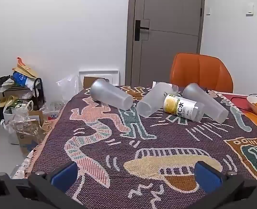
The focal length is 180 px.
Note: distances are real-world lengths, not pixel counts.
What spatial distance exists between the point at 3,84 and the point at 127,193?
2033mm

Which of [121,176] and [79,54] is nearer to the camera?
[121,176]

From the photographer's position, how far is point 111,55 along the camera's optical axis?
1.956 meters

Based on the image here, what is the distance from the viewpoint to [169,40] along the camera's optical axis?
1.931 meters

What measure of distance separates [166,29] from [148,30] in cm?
21.3

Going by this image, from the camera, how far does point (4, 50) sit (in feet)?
5.722

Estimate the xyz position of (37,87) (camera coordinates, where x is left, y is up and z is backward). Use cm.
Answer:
(103.7, 20.4, -185.7)

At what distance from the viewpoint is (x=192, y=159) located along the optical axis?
1.257ft

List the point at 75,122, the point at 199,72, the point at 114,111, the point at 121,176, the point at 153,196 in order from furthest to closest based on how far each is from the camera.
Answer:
the point at 199,72
the point at 114,111
the point at 75,122
the point at 121,176
the point at 153,196

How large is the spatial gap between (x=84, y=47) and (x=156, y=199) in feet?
6.158

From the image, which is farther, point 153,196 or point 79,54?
point 79,54

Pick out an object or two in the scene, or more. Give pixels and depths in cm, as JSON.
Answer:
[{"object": "lemon-label bottle", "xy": [183, 107], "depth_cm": 54.5}]

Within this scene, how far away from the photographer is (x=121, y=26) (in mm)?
1835

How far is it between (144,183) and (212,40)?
1832 millimetres

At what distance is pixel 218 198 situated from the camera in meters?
0.063

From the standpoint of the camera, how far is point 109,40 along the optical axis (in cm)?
188.9

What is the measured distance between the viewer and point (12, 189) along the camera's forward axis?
6.7 centimetres

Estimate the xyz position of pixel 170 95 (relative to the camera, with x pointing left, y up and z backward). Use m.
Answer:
(-0.141, 0.030, -0.587)
